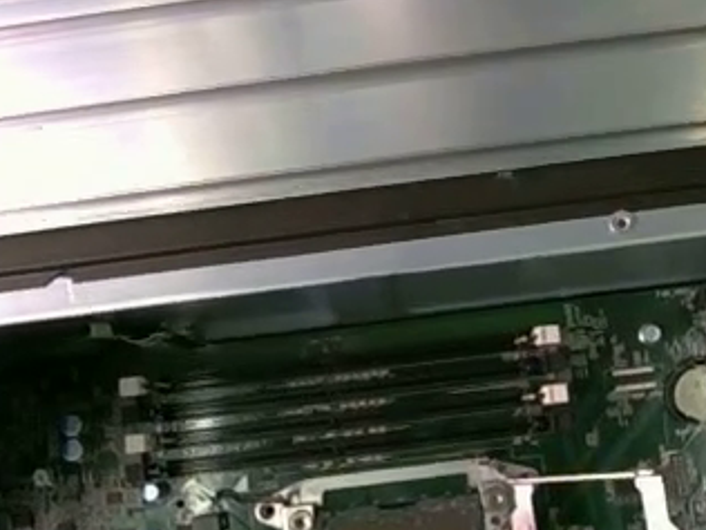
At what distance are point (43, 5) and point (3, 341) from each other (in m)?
0.18

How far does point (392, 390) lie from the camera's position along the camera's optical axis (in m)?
0.32

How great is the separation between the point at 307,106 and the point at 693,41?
16.2cm

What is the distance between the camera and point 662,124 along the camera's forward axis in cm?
35.7

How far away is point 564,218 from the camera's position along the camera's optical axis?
17.8cm

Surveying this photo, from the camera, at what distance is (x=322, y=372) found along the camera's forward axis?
0.32 meters

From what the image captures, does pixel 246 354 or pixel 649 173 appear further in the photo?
pixel 246 354

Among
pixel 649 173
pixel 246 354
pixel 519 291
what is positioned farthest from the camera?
pixel 246 354

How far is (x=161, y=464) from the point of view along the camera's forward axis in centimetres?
31.5

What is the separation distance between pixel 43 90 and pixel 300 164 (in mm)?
115

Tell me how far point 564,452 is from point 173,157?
198mm

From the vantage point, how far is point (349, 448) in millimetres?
319

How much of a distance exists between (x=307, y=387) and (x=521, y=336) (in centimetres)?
8.1

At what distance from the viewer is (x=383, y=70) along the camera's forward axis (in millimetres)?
372

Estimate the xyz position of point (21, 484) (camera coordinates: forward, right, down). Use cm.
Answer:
(32.8, -12.2, 8.1)

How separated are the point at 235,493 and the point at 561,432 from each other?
12.1 cm

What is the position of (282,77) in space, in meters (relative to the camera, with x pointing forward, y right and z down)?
(0.376, -0.029, -0.078)

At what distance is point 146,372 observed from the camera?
329mm

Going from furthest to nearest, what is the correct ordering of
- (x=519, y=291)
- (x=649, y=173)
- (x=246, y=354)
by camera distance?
1. (x=246, y=354)
2. (x=519, y=291)
3. (x=649, y=173)

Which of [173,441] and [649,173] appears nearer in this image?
[649,173]

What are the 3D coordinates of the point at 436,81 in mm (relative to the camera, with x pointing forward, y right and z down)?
(369, 35, -75)

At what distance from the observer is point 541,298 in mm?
320
